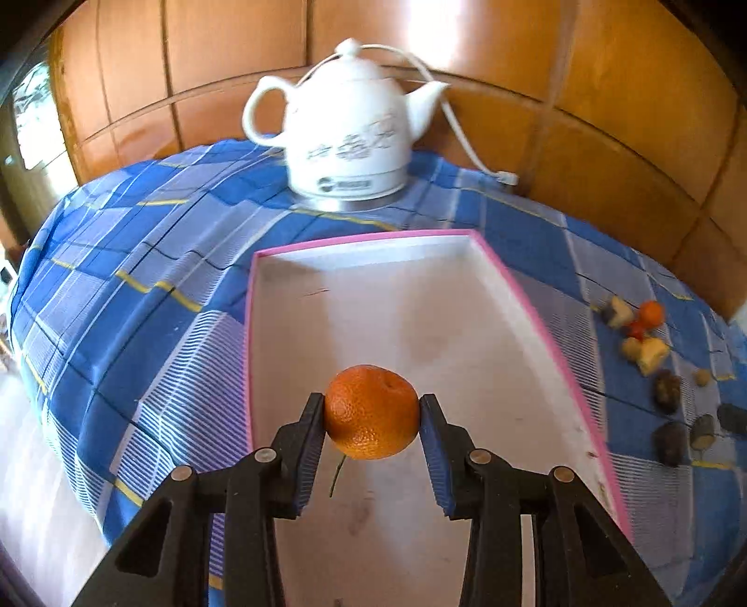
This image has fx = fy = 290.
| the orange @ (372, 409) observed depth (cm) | 9.7 |
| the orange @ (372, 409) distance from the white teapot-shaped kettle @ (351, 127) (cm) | 25.3 |
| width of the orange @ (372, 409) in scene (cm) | 3.5 |
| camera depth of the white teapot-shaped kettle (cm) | 22.5 |
